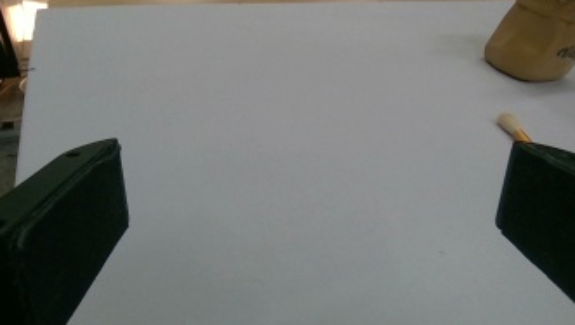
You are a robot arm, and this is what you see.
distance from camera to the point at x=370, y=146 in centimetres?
About 24.9cm from the camera.

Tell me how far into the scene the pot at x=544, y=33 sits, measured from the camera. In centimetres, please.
It's roughly 33.6cm from the lens.

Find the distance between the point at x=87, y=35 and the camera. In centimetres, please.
About 31.4cm from the camera.

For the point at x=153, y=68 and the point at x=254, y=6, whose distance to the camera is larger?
It's the point at x=254, y=6.

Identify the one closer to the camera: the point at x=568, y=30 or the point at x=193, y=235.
The point at x=193, y=235 is closer to the camera.

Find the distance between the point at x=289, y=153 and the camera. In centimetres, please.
Around 23.1cm.

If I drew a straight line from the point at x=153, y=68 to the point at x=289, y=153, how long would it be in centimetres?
~13.6cm

